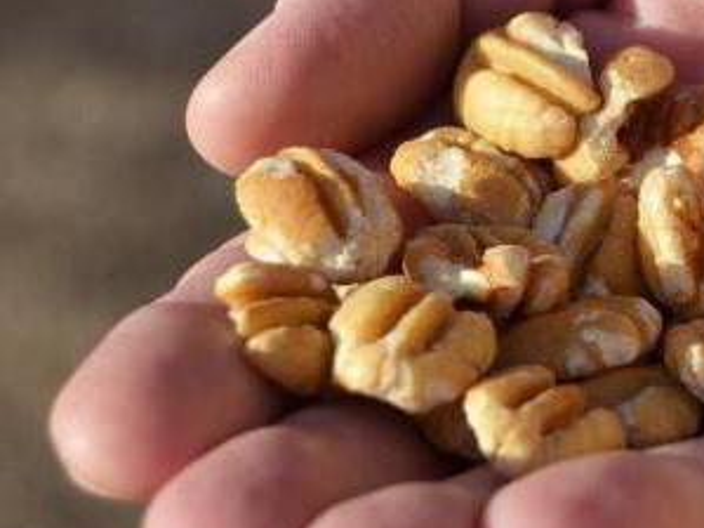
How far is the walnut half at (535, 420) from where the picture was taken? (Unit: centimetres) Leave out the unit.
31.8
